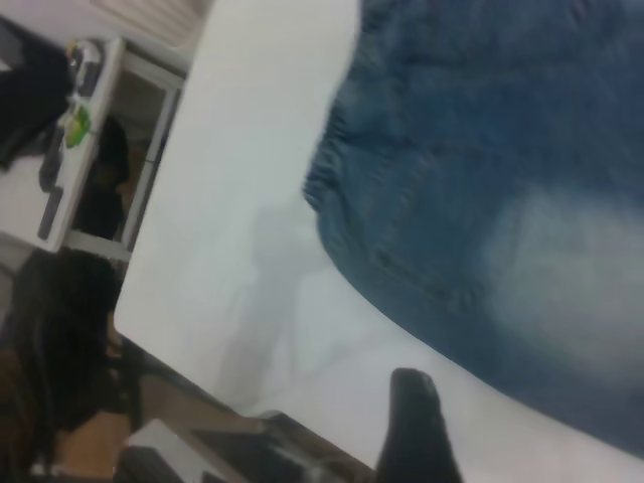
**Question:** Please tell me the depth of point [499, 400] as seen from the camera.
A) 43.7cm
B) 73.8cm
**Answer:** A

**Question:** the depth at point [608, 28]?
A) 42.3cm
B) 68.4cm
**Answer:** A

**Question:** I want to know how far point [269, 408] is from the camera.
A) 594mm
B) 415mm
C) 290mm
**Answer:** A

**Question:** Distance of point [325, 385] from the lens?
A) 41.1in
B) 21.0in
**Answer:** B

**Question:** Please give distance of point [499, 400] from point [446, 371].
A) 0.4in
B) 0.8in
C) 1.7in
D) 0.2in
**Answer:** C

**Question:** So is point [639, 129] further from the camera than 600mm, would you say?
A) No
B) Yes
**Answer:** A

